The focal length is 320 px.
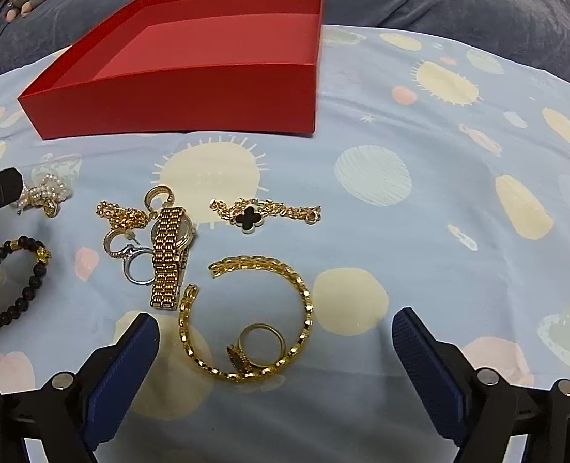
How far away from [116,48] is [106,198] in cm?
23.9

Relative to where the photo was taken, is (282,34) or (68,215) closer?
(68,215)

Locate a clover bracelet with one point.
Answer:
[263,211]

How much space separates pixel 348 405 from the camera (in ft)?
0.368

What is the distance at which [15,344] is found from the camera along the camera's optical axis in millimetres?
119

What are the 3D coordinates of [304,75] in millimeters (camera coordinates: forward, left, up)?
(156, -11, 83)

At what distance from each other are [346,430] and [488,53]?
0.409 meters

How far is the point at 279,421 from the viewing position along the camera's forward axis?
0.109 metres

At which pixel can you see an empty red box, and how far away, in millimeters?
(180, 100), 178 millimeters

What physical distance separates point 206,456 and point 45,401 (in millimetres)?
73

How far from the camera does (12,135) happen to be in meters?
0.221

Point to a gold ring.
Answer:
[258,343]

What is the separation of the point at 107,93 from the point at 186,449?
0.208 meters

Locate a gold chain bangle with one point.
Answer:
(252,317)

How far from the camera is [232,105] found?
0.178m

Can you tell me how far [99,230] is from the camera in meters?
0.160

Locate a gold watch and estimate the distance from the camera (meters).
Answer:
[170,255], 0.142 meters

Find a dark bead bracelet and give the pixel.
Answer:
(15,281)

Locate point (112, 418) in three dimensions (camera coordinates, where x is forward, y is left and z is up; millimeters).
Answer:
(65, 45, -50)

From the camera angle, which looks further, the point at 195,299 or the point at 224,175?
the point at 224,175

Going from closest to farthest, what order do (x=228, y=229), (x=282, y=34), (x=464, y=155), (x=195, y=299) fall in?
(x=195, y=299) → (x=228, y=229) → (x=464, y=155) → (x=282, y=34)

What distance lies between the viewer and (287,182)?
0.574 ft

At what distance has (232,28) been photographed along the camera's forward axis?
29.9 cm
